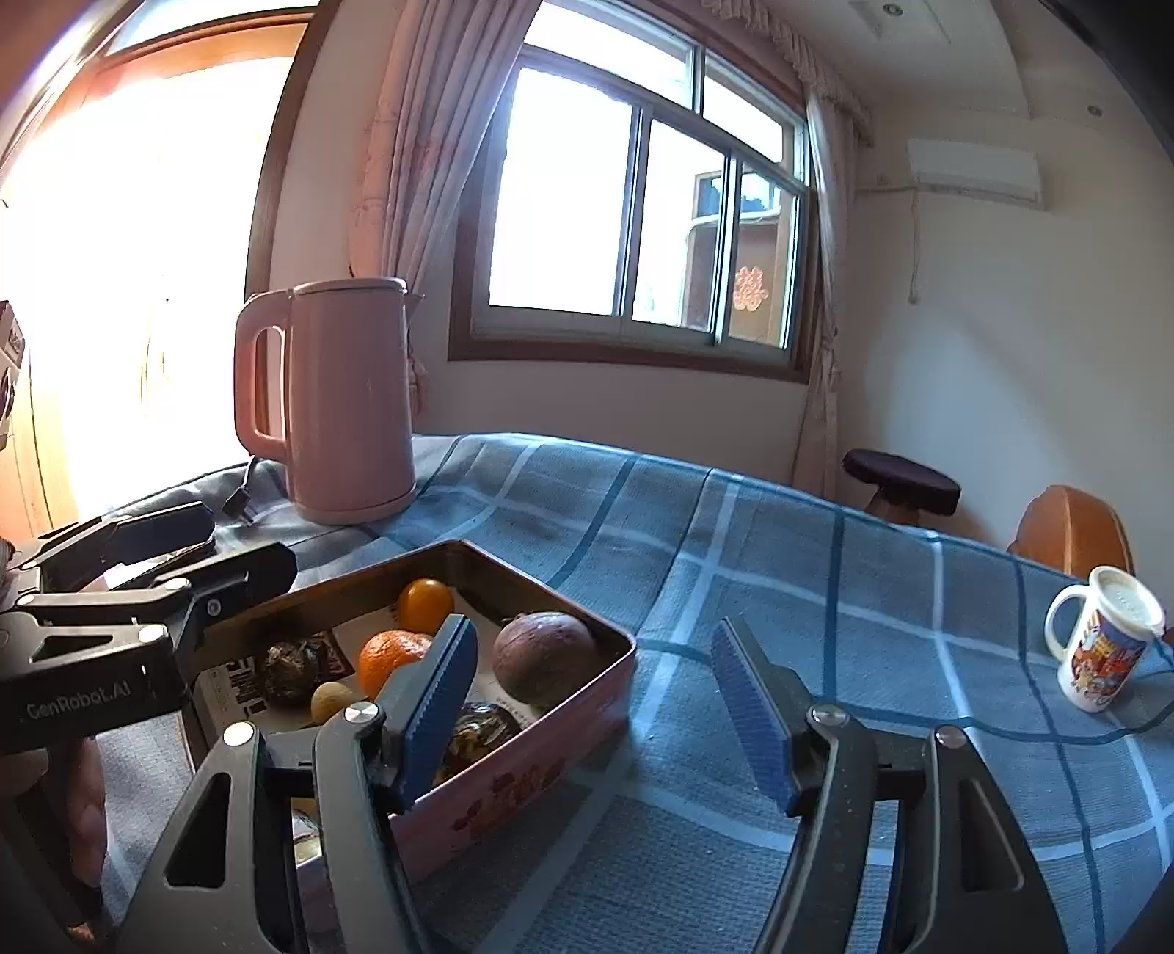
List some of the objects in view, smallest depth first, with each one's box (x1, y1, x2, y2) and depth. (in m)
1. dark wrapped candy: [435, 702, 521, 784]; 0.165 m
2. dark wrapped candy: [257, 638, 330, 706]; 0.169 m
3. orange fruit: [356, 630, 431, 699]; 0.174 m
4. pink rectangular tin box: [184, 541, 635, 881]; 0.230 m
5. orange fruit: [396, 578, 454, 636]; 0.236 m
6. pink electric kettle: [234, 278, 420, 525]; 0.365 m
7. dark round stool: [843, 448, 961, 525]; 1.566 m
8. pink curtain: [792, 95, 856, 500]; 2.022 m

